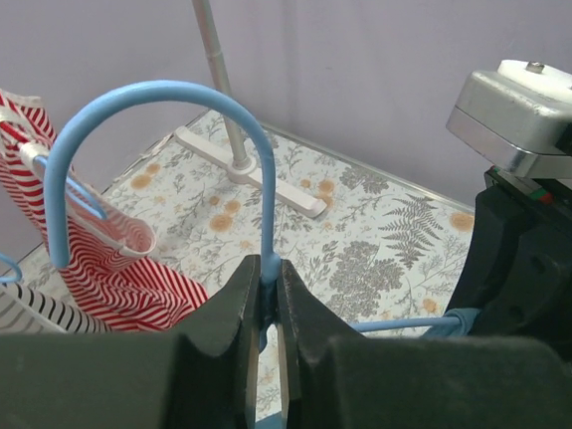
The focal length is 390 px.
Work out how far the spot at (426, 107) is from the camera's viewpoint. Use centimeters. approx. 64.6 cm
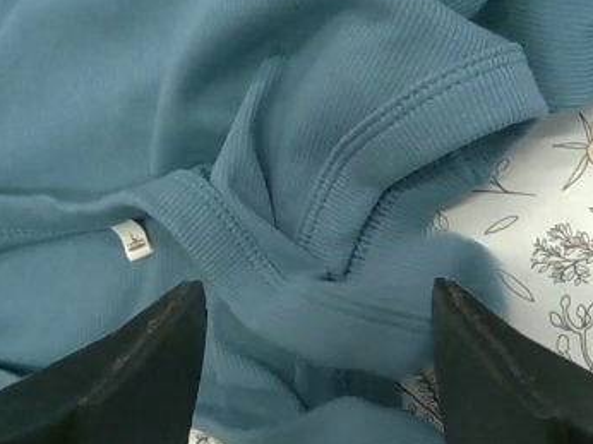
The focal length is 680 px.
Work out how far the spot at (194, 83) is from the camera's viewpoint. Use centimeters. approx. 19.3 cm
